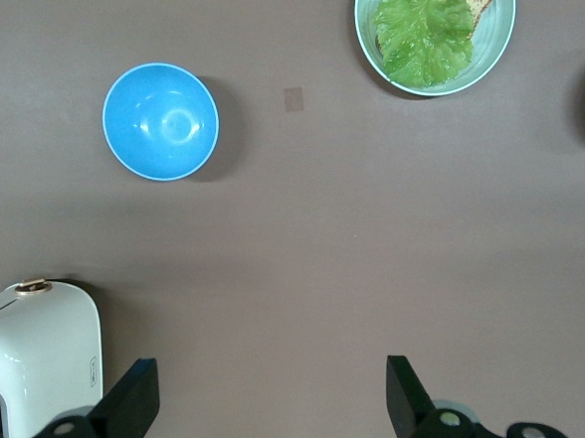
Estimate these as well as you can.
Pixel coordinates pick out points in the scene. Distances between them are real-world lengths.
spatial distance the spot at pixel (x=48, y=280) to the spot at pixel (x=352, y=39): 52.4 centimeters
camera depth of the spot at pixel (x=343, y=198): 52.3 centimeters
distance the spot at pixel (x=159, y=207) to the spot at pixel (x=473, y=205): 42.9 centimeters
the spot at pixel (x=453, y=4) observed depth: 44.1 centimeters
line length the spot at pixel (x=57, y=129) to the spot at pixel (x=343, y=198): 38.6 centimeters
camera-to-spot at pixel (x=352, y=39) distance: 48.8 centimeters
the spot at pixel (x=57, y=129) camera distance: 50.2 centimeters
